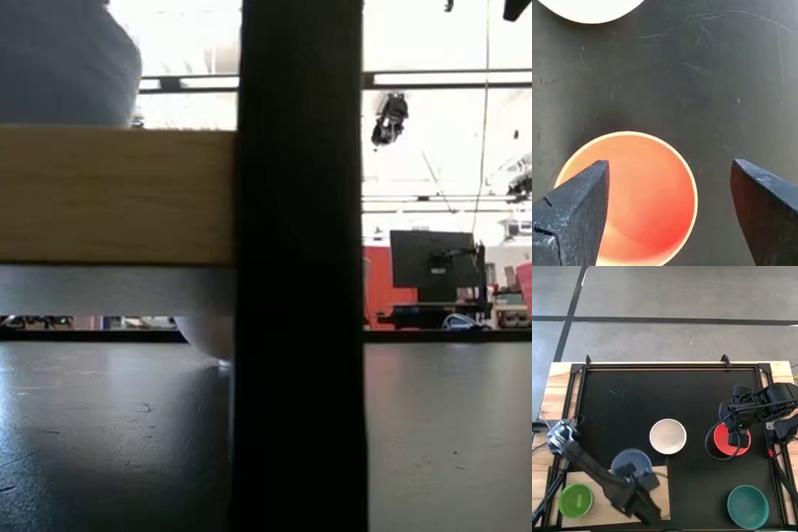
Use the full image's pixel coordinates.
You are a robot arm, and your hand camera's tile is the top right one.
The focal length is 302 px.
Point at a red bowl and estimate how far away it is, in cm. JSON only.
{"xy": [627, 205], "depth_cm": 36.3}
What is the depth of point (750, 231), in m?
0.091
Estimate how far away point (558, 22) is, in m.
0.361
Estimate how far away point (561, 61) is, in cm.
36.2
